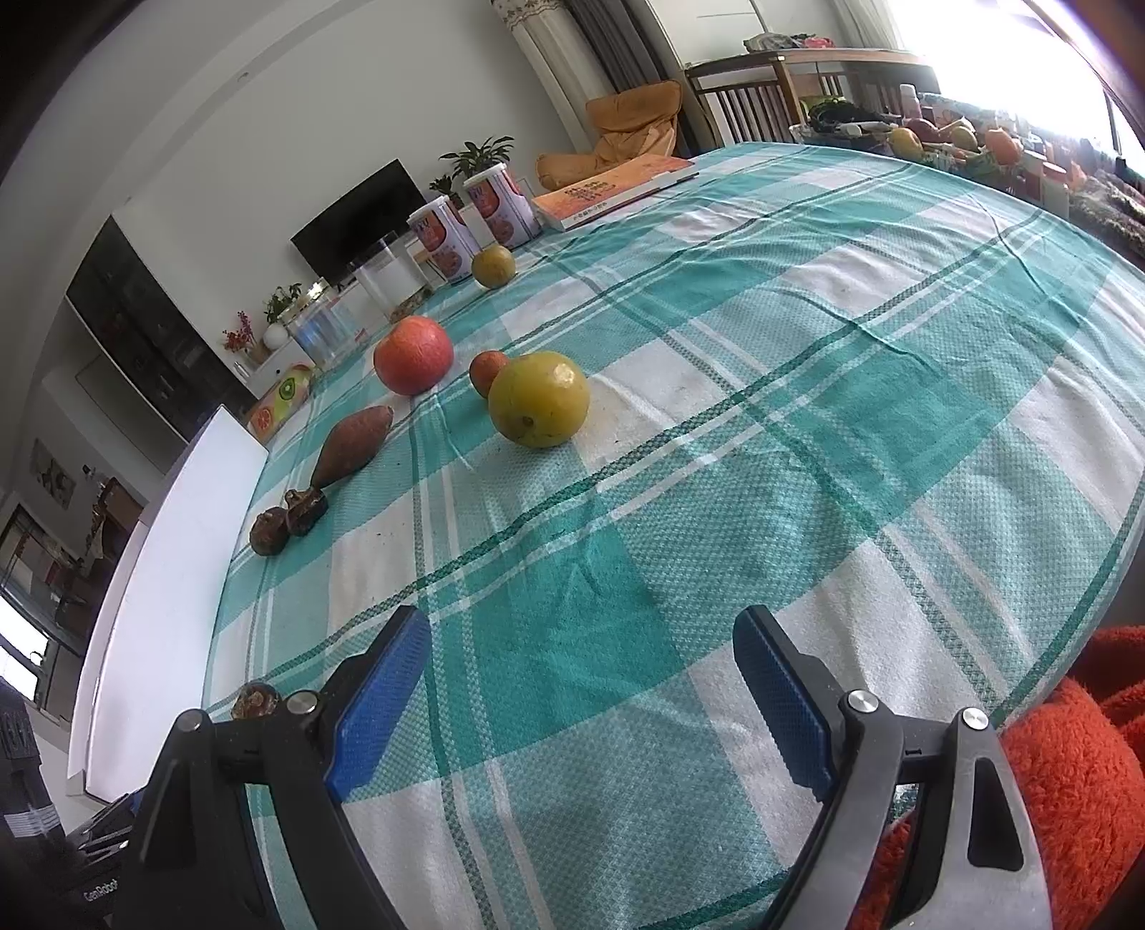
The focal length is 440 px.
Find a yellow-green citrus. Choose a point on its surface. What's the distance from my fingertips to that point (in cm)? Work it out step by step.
Where the fingertips would meet: at (582, 613), depth ≈ 12.9 cm
Yellow-green citrus: at (539, 399), depth ≈ 20.4 cm
Forward = object depth - fingertip depth = 20.4 - 12.9 = 7.5 cm
Right of the fingertips ≈ -2.0 cm
Down from the fingertips ≈ -8.0 cm
Straight-line distance = √(forward² + right² + down²) = √(7.5² + (-2.0)² + (-8.0)²) = 11.1 cm
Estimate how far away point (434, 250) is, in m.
0.502
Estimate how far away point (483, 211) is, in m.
0.493
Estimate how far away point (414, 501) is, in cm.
25.2
